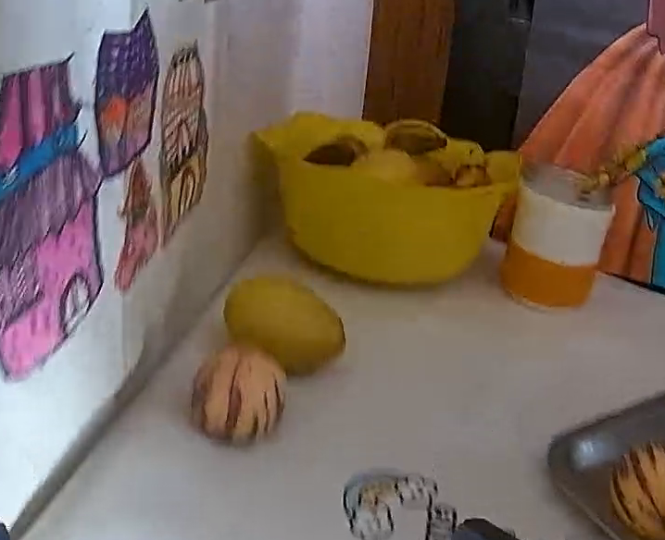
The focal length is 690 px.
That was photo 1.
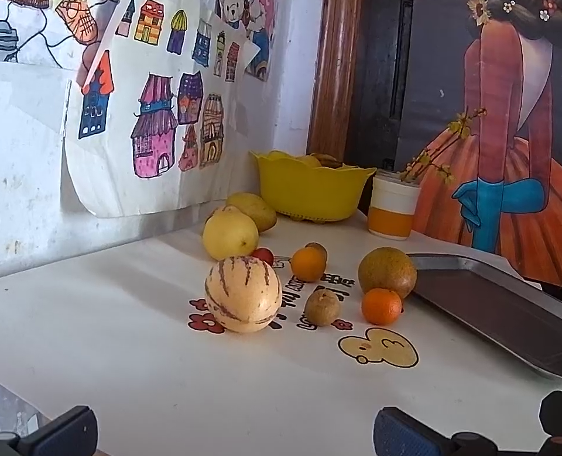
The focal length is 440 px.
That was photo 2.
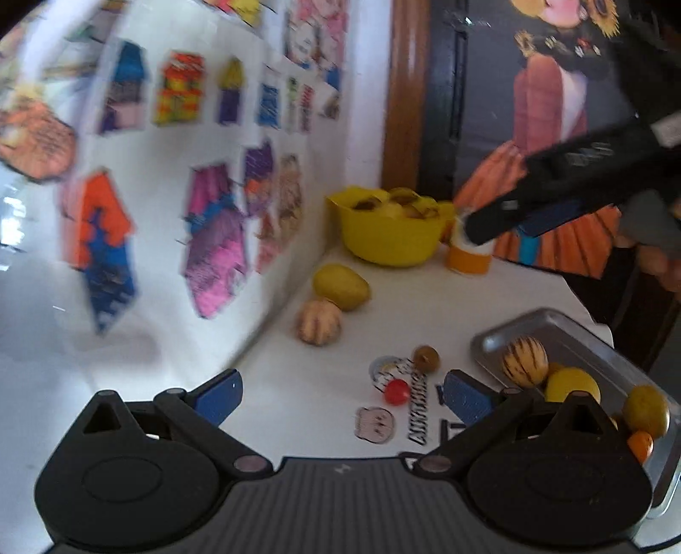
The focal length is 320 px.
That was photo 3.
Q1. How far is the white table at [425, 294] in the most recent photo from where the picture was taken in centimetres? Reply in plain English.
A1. 45.4 cm from the camera.

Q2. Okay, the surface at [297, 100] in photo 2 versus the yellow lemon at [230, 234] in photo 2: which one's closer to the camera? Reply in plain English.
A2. That's the yellow lemon at [230, 234] in photo 2.

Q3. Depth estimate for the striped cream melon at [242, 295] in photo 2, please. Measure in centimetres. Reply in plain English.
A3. Roughly 27.6 cm.

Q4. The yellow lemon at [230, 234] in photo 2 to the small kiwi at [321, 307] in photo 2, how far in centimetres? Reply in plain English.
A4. Best guess: 14.3 cm.

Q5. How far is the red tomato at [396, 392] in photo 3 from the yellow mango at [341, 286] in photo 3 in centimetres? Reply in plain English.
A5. It comes to 15.5 cm.

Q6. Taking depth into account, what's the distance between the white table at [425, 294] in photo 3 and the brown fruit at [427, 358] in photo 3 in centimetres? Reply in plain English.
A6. roughly 17.4 cm

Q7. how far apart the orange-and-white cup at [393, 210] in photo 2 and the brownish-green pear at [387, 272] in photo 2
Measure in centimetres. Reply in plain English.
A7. Just about 35.1 cm.

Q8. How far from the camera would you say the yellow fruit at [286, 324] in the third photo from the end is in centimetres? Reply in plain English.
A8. Depth: 39.1 cm.

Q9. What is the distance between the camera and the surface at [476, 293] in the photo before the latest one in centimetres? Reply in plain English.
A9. I'd estimate 48.1 cm.

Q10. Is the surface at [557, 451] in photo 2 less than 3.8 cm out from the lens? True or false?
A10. False.

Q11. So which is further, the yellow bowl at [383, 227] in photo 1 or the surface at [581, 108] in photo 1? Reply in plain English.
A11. The surface at [581, 108] in photo 1, it's more distant.

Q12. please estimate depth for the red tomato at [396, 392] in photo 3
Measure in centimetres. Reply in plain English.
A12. Looks like 26.2 cm.

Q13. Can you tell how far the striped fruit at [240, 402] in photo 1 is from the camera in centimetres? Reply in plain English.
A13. 32.6 cm, roughly.

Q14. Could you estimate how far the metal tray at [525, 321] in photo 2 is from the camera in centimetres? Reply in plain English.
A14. Around 41.0 cm.

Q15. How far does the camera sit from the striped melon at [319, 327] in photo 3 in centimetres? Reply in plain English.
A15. About 31.6 cm from the camera.

